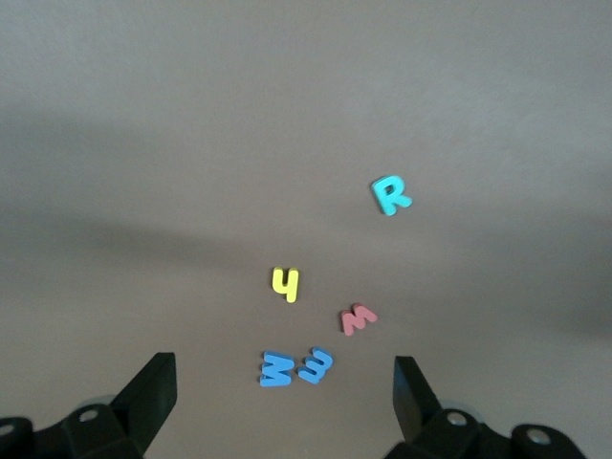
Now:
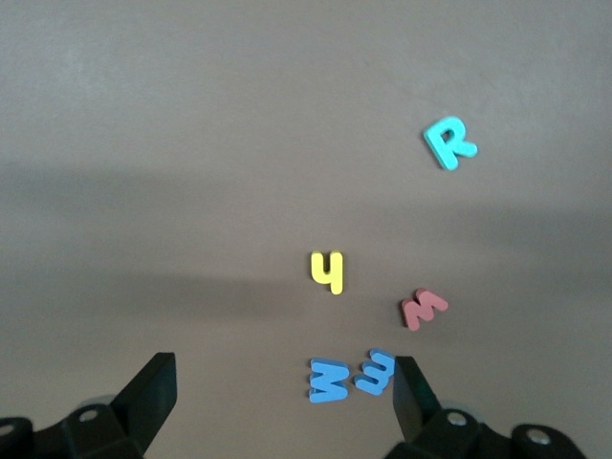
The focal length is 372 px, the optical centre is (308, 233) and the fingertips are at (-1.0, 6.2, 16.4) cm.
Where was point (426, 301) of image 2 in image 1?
[360, 314]
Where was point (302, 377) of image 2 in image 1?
[255, 365]
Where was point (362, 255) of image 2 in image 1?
[315, 272]
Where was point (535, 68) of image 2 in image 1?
[460, 146]
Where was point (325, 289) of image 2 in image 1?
[282, 298]
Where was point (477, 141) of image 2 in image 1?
[412, 195]
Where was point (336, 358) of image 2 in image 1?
[284, 352]
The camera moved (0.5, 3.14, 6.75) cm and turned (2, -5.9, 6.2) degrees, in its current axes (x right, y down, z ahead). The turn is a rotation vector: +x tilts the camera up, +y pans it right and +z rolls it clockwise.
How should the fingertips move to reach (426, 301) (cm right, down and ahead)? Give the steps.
Match in image 1: (360, 314)
Lens distortion: small
Without the rotation = (360, 314) rotated by (-2, 5.9, -6.2) degrees = (410, 321)
Disparity in y = 321 - 301 = 20 px
Pixels from centre = 321 - 233 = 88 px
Depth = (focal length * move down - pixels from centre * move ahead) / disparity = (372 * 3.14 - 88 * 6.75) / 20 = (1168.08 - 594) / 20 = 574.08 / 20 = 28.7 cm
Right of the camera = (x - centre x) * depth / focal length = (426 - 308) * 28.7 / 372 = 9.1 cm
Down from the camera = (y - centre y) * depth / focal length = (301 - 233) * 28.7 / 372 = 5.2 cm
From the fingertips = (right, down, depth) - fingertips = (9.1, 5.2, 28.7) - (-1.0, 6.2, 16.4) = (10.1, -1.0, 12.3) cm
If I closed now, would that point be between the fingertips? no
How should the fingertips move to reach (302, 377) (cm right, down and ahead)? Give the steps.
Match in image 1: (255, 365)
Lens distortion: small
Without the rotation = (255, 365) rotated by (-2, 5.9, -6.2) degrees = (308, 382)
Disparity in x = 308 - 302 = 6 px, too small to triangulate
Depth by eye ≈ 31.2 cm
Right of the camera = (x - centre x) * depth / focal length = (302 - 308) * 31.2 / 372 = -0.5 cm
Down from the camera = (y - centre y) * depth / focal length = (377 - 233) * 31.2 / 372 = 12.1 cm
From the fingertips = (right, down, depth) - fingertips = (-0.5, 12.1, 31.2) - (-1.0, 6.2, 16.4) = (0.5, 5.9, 14.8) cm
If I closed now, would that point be between the fingertips? no
